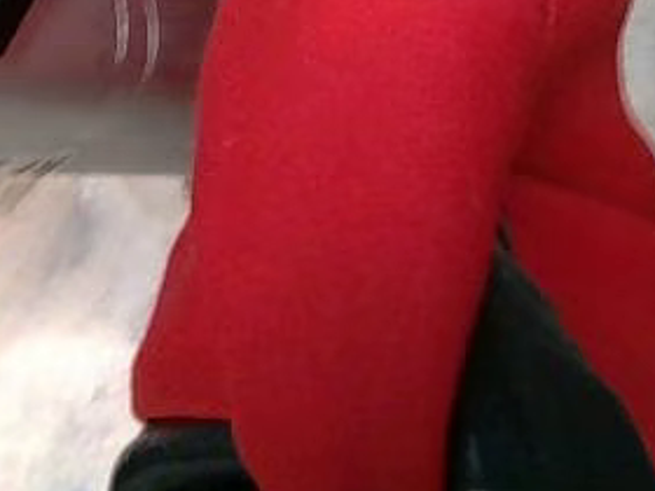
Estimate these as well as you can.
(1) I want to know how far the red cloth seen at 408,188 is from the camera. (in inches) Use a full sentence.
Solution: In this image, the depth of the red cloth seen at 408,188 is roughly 2.4 inches.
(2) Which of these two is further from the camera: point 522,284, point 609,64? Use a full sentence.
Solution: Comparing how far point 522,284 and point 609,64 are from the camera, the farther is point 609,64.
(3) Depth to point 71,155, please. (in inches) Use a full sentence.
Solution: The range from the camera to point 71,155 is 11.6 inches.
